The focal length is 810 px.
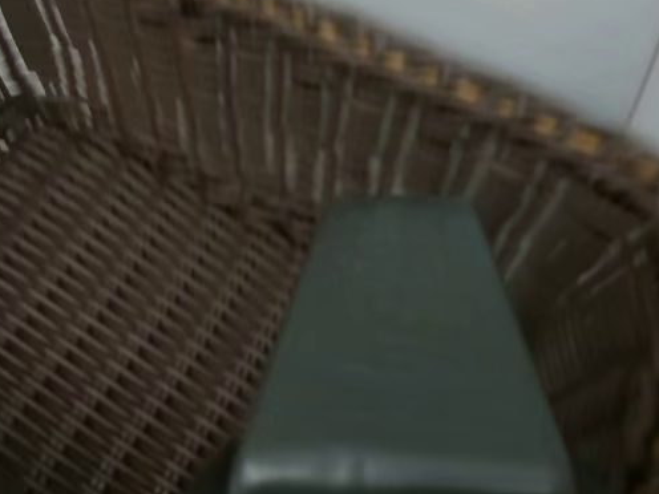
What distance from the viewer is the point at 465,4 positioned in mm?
379

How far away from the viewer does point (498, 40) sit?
0.377 metres

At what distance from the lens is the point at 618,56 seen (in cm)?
35.8

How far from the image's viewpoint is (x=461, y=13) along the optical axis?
381mm
